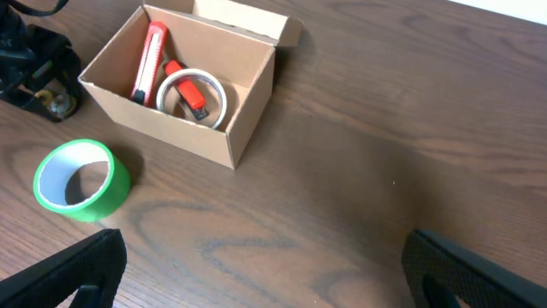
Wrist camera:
A hand reaching in from which edge of the photo is more likely to knock the green roll, left or right?
left
Tapping the green roll on its left edge sends it which way, away from the centre or toward the centre of the image?
toward the centre
